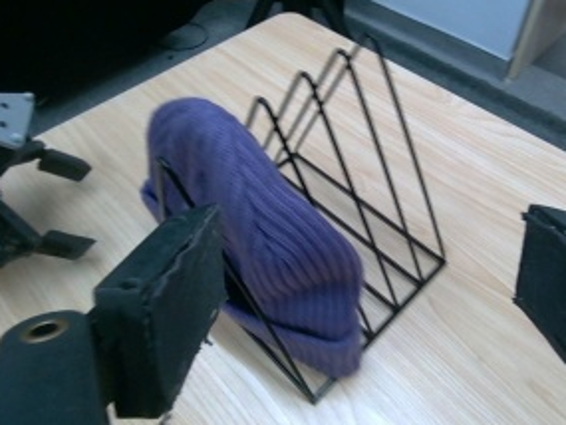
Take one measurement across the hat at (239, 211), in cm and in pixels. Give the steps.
Actual size ≈ 18.2 cm
Edges: (150, 121), (360, 335)
Size in the image = √((360 − 150)² + (335 − 121)²) = 300 px
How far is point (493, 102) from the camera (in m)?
1.426
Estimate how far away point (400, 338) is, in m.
0.332
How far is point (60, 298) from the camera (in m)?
0.356
